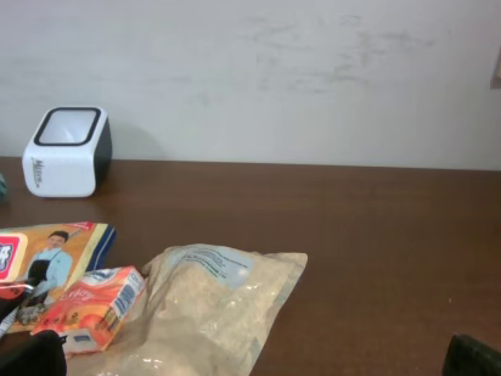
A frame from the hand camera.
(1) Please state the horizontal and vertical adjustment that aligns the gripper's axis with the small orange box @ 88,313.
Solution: left: 4.6 inches, down: 4.4 inches
